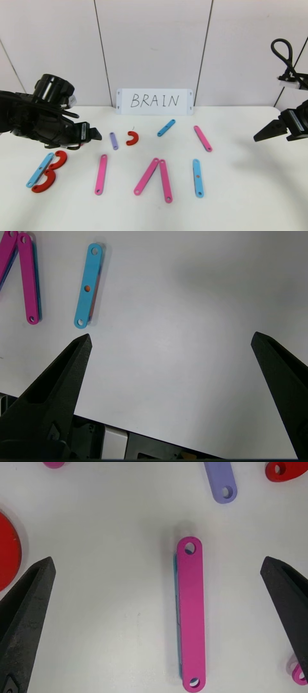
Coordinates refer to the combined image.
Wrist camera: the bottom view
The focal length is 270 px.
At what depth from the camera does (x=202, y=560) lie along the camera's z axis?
22.8 cm

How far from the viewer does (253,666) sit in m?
0.252

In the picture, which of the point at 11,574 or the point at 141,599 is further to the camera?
the point at 141,599

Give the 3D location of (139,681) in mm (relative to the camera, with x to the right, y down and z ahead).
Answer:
(-13, 90, 230)

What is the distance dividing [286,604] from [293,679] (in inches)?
7.42

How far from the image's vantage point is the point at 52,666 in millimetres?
212

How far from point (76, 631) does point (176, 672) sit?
95 millimetres

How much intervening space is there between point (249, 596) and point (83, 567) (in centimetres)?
14.7

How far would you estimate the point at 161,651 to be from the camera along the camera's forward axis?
0.230 m

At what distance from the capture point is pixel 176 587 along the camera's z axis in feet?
0.733

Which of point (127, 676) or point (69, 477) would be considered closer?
point (69, 477)

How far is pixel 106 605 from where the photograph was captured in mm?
214

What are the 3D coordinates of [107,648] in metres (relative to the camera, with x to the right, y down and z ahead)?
(-0.038, 0.059, 0.220)

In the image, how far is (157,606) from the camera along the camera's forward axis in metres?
0.224

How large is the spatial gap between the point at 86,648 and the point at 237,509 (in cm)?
17.2

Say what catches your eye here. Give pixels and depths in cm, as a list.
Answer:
- single pink strip (190, 612): 22.0 cm

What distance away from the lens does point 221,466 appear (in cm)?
20.9

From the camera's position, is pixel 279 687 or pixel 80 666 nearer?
pixel 80 666
